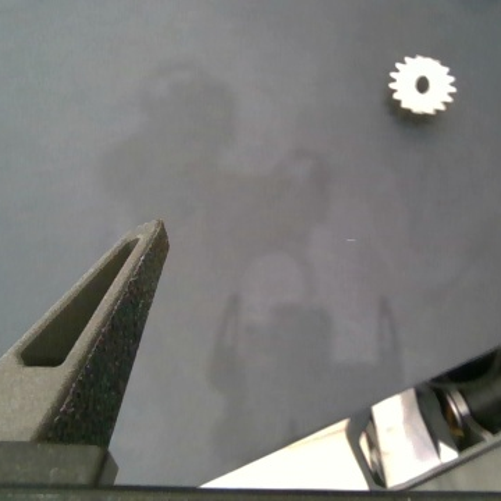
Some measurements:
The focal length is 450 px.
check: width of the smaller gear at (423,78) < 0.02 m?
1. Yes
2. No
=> 2
